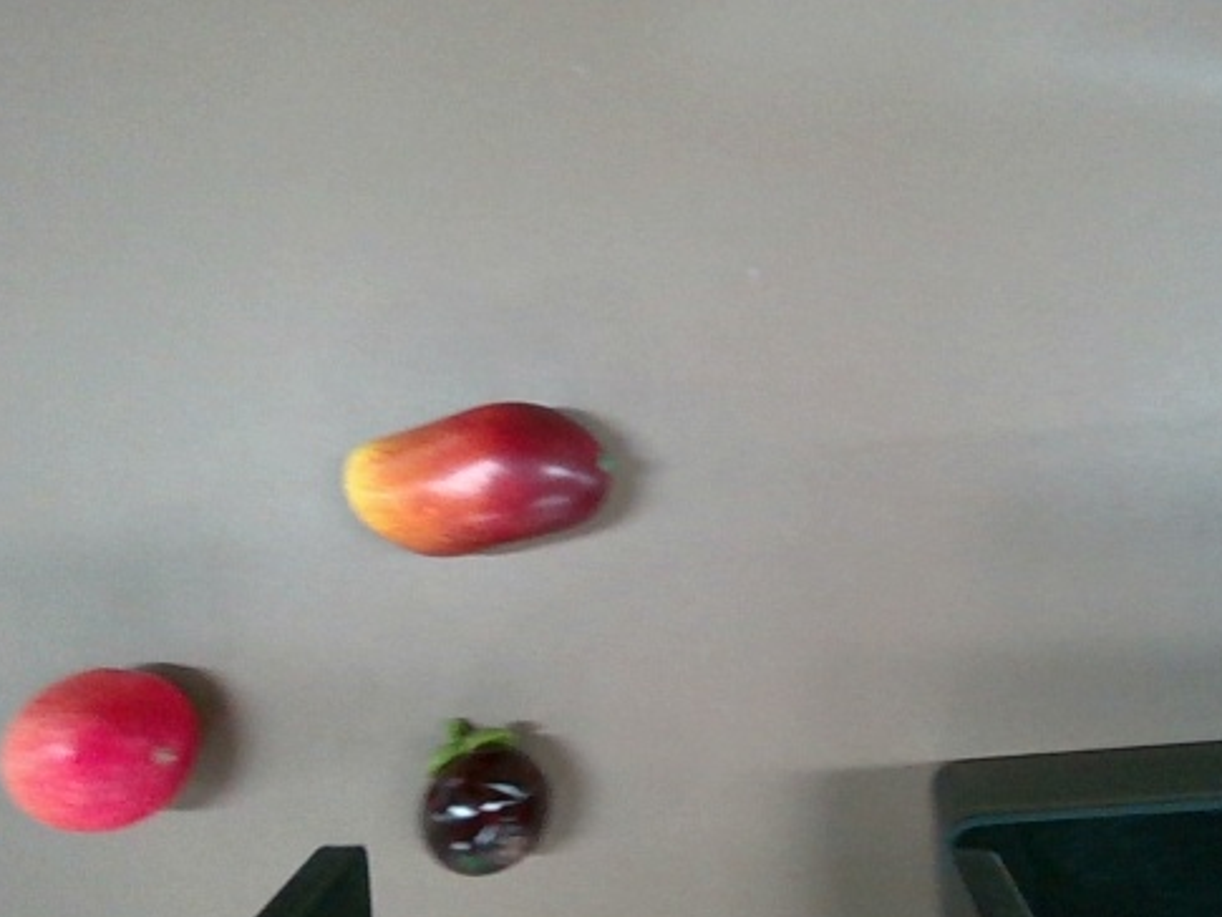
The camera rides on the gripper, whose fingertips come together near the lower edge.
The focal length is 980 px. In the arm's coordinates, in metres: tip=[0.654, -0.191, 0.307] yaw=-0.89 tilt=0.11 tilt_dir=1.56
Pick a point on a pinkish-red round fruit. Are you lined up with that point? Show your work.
Pinkish-red round fruit: at (99, 746)
Spot straight below the gripper: (755, 650)
Gap right in the picture ≈ -0.293 m
Gap up in the picture ≈ -0.034 m
Picture right, in the arm's axes = (cos(yaw), sin(yaw)) = (cos(-0.89), sin(-0.89)) = (0.629, -0.777)
Picture up, in the arm's axes = (-sin(yaw), cos(yaw)) = (0.777, 0.629)
Move = gap right * picture right + gap up * picture up = -0.293 * (0.629, -0.777) + (-0.034) * (0.777, 0.629) = (-0.211, 0.206) m
Goal = tip + move = (0.654, -0.191) + (-0.211, 0.206) = (0.443, 0.015) m
Distance to move = sqrt((-0.211)^2 + 0.206^2) = 0.295 m
Lined up (within 0.02 m)? 0.295 >= 0.02, so no
